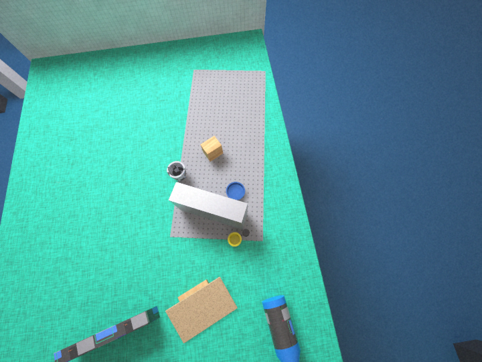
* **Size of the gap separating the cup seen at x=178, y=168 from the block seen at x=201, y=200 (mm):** 40
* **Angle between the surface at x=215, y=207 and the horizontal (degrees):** 0
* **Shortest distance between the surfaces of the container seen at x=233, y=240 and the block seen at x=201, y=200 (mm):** 15
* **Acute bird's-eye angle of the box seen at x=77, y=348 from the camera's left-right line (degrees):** 23
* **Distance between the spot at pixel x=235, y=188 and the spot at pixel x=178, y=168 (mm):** 188
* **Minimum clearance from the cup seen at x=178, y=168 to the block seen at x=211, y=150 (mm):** 74
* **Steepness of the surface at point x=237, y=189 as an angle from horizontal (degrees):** 1
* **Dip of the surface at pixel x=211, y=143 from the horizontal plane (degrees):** 0
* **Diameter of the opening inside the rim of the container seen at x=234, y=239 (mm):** 29
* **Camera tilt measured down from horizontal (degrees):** 71
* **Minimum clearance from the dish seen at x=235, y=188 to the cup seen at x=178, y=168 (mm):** 130
